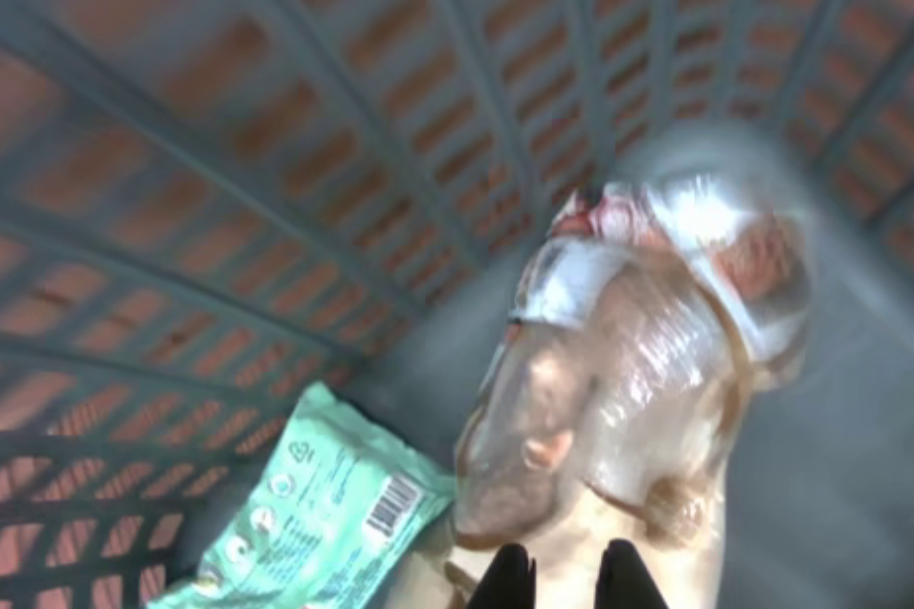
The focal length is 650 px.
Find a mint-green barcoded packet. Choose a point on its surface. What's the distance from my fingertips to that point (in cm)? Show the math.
Where the fingertips would meet: pixel (548, 577), depth ≈ 9.5 cm
Mint-green barcoded packet: pixel (351, 493), depth ≈ 28.3 cm
Ahead = object depth - fingertip depth = 28.3 - 9.5 = 18.8 cm
Right of the fingertips ≈ -8.9 cm
Down from the fingertips ≈ 2.9 cm
Total distance = √(ahead² + right² + down²) = √(18.8² + (-8.9)² + 2.9²) = 21.0 cm
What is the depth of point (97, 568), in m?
0.26
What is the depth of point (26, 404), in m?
0.18
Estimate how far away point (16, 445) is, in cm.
19.6
